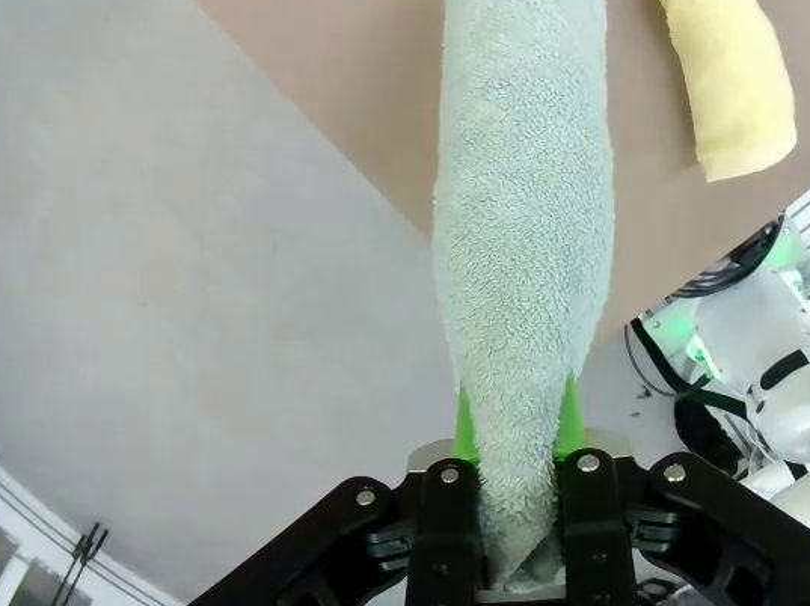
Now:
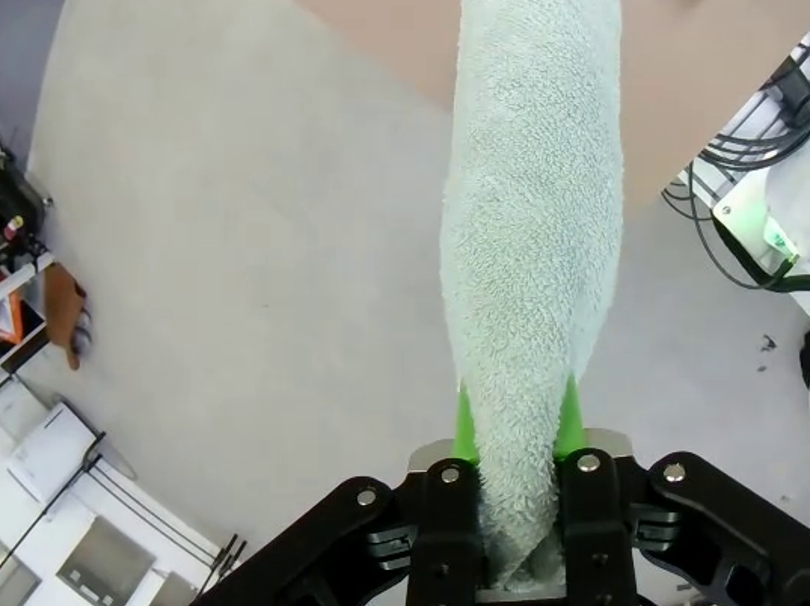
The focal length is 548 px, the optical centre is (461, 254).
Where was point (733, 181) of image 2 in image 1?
[670, 302]
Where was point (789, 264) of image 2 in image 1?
[706, 379]
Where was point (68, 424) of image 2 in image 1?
out of view
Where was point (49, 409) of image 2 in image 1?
out of view
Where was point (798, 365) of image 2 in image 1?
[670, 413]
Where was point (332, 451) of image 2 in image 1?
[201, 454]
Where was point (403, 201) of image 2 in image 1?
[301, 220]
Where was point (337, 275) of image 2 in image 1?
[222, 284]
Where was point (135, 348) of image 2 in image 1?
[6, 329]
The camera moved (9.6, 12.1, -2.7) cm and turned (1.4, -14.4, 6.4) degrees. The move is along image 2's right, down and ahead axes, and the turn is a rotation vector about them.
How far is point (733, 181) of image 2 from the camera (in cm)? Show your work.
Match in image 1: (670, 302)
Lens distortion: too large to triangulate
Depth by eye ~ 58.4 cm
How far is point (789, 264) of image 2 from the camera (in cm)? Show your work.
Match in image 1: (706, 379)
Lens distortion: too large to triangulate
Depth by eye ~ 57.9 cm
